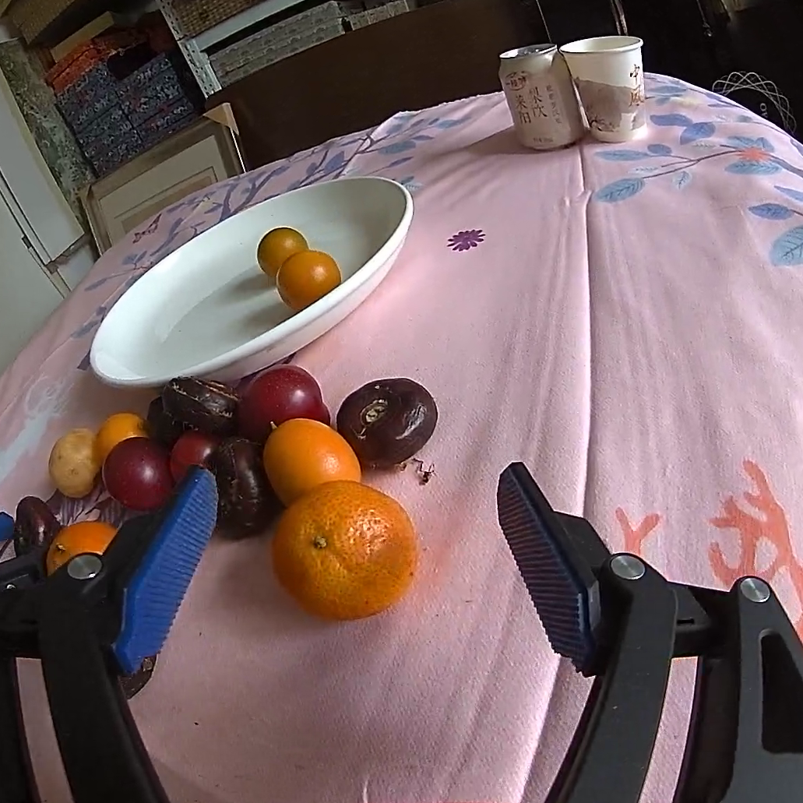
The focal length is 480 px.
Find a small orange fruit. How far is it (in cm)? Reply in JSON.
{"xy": [306, 454], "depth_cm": 17.1}
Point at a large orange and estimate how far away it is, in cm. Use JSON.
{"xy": [345, 545], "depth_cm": 13.0}
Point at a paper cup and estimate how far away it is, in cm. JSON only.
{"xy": [604, 67], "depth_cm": 29.0}
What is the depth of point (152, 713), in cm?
13.0
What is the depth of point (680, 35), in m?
1.587
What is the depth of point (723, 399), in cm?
14.2
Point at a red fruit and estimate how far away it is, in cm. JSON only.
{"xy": [279, 394], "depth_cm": 19.8}
